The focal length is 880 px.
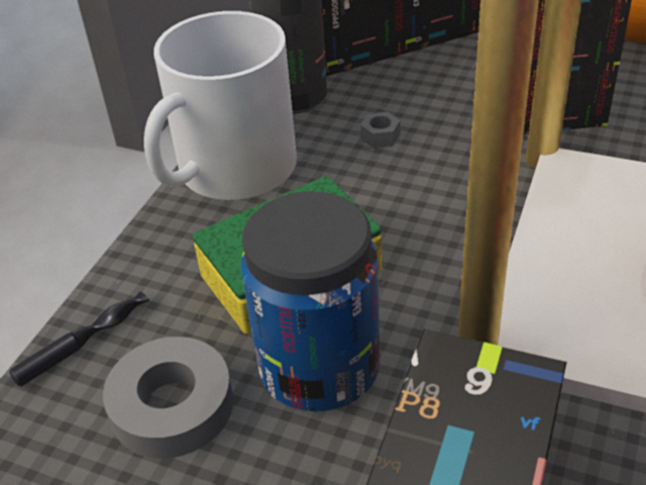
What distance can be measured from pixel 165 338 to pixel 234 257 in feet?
0.21

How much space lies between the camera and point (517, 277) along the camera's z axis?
0.53 m

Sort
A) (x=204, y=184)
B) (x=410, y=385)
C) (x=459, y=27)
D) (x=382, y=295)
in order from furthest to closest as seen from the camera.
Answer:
(x=459, y=27) > (x=204, y=184) > (x=382, y=295) > (x=410, y=385)

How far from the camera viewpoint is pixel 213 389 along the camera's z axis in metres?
0.47

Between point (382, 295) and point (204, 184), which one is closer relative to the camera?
point (382, 295)

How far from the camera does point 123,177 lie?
2065 mm

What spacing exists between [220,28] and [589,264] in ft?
0.98

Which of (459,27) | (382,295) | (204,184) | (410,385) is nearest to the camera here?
(410,385)

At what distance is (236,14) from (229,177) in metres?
0.11

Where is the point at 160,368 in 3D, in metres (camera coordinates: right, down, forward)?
(-0.090, 0.070, 0.491)

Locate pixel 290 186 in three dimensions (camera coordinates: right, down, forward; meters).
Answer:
(-0.023, -0.040, 0.626)

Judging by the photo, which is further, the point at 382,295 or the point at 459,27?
the point at 459,27

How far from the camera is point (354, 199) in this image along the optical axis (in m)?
0.61

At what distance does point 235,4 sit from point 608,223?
199.2 cm

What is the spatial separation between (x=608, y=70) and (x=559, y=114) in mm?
62

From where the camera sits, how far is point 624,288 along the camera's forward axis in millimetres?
518

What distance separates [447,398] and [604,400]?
120 millimetres

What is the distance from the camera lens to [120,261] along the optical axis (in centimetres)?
57.9

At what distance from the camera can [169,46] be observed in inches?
23.69

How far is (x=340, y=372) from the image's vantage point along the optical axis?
456mm

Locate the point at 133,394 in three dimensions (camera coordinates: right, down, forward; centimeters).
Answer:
(-10.2, 8.2, 47.3)

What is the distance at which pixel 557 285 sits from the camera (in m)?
0.52
